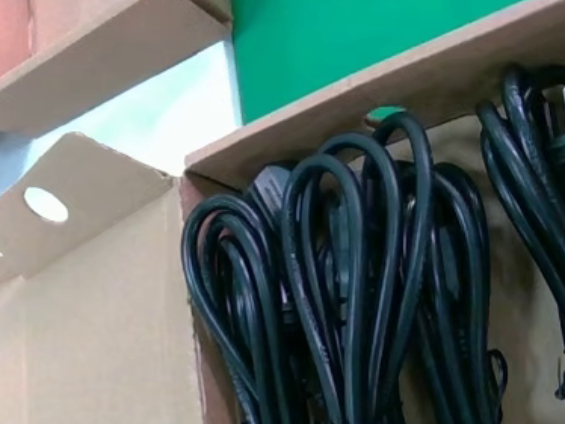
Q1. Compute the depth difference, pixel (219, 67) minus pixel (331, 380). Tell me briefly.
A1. 0.170 m farther.

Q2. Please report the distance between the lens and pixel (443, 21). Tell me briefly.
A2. 0.263 m.

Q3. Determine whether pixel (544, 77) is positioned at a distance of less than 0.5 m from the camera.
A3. Yes

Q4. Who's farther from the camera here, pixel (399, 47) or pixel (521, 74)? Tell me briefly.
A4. pixel (399, 47)

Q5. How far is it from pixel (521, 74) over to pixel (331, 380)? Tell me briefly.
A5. About 0.123 m apart.

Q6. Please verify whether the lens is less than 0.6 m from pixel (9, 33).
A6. Yes

